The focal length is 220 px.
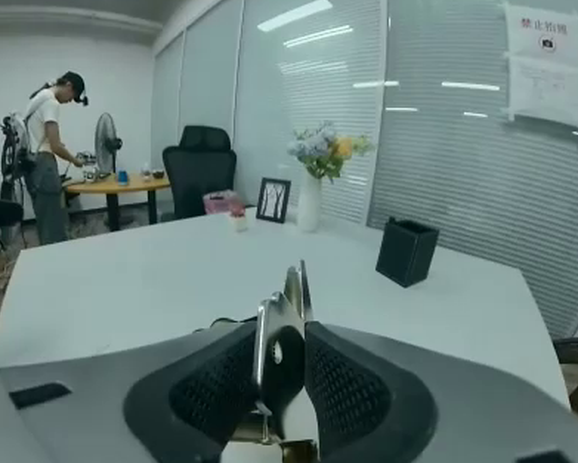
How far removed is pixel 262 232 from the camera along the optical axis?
68.4cm

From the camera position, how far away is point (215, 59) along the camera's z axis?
5.030ft

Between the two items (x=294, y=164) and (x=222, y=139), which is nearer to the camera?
(x=294, y=164)

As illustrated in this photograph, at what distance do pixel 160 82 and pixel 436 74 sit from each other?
10.376ft

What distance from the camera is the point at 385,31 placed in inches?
28.91

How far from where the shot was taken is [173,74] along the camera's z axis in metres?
2.076

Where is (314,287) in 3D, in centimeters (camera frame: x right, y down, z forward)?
(4.8, 10.8, 42.4)

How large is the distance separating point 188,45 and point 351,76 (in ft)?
6.604

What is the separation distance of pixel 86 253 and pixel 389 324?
2.158ft

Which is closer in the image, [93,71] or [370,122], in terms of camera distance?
[370,122]

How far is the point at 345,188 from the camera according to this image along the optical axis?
105.8 centimetres

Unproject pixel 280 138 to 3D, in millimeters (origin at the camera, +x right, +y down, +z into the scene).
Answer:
(-52, -558, 1271)

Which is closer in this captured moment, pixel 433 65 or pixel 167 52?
pixel 433 65

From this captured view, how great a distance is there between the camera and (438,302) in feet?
1.260

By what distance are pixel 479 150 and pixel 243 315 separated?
0.958 metres

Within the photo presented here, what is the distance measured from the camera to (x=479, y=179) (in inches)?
27.24

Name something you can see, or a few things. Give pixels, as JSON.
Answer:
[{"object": "clip", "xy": [284, 318]}]

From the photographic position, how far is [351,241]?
2.192 feet
